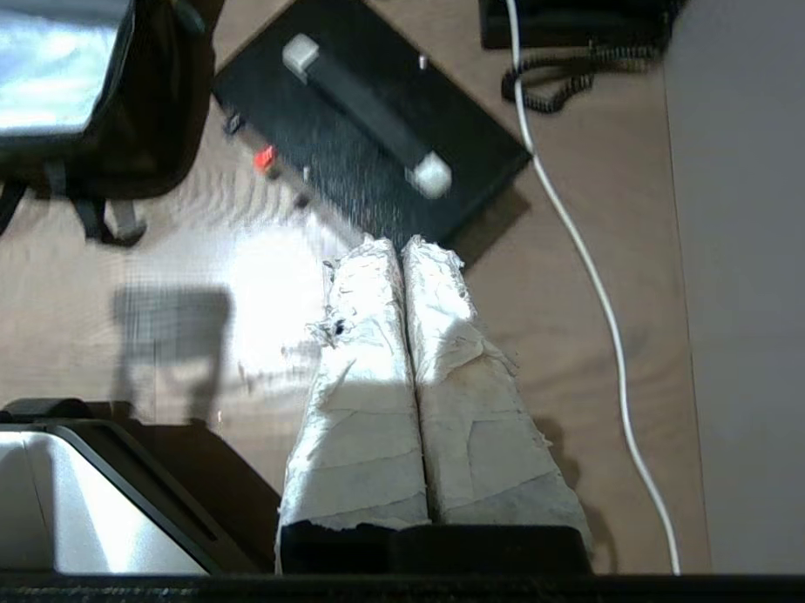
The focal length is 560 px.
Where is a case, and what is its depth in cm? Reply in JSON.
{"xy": [457, 137], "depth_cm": 50.6}
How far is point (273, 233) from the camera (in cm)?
65.8
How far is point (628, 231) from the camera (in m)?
0.637
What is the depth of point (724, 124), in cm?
54.5
